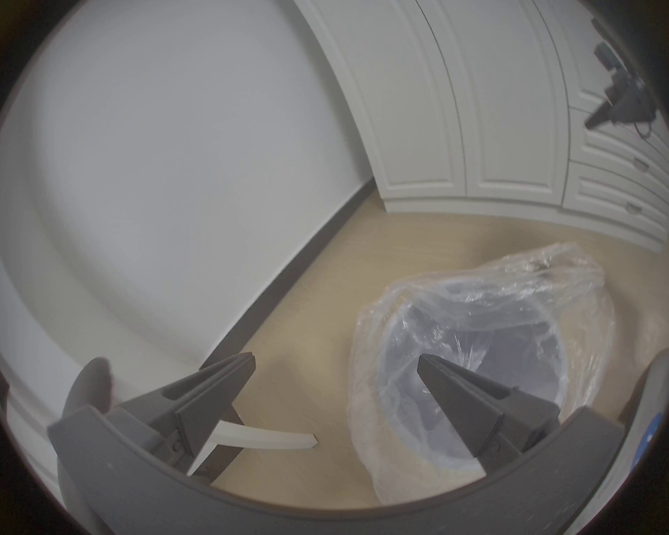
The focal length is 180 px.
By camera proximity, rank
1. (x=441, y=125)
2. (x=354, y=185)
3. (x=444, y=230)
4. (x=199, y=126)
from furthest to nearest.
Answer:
1. (x=354, y=185)
2. (x=444, y=230)
3. (x=441, y=125)
4. (x=199, y=126)

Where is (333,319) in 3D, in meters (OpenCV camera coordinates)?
(0.000, 0.167, 0.564)

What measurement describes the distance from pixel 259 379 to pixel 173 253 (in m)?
0.464

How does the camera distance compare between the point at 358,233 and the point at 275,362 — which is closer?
the point at 275,362

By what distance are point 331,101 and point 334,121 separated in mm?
123

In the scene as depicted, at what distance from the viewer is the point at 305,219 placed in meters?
0.779

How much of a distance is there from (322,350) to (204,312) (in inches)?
15.82

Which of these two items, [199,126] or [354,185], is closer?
[199,126]

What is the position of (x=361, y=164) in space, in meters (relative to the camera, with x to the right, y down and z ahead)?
(0.176, -0.648, 1.037)

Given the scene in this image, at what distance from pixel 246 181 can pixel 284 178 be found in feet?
0.549

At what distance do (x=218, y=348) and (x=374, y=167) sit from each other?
3.173ft

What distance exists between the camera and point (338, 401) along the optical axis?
0.375m

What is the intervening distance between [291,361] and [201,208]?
544mm

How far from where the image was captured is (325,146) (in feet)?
2.591

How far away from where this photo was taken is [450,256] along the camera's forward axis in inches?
21.62

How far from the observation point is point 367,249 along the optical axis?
0.757m

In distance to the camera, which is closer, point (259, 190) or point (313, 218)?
point (259, 190)

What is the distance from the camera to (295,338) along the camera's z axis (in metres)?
0.567

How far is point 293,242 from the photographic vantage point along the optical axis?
748 mm

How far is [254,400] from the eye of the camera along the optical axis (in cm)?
44.2

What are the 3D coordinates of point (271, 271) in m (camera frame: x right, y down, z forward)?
(-0.244, 0.016, 0.687)

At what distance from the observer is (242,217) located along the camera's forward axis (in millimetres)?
565

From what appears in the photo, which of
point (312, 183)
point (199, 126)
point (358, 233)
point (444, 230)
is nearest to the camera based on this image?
point (199, 126)
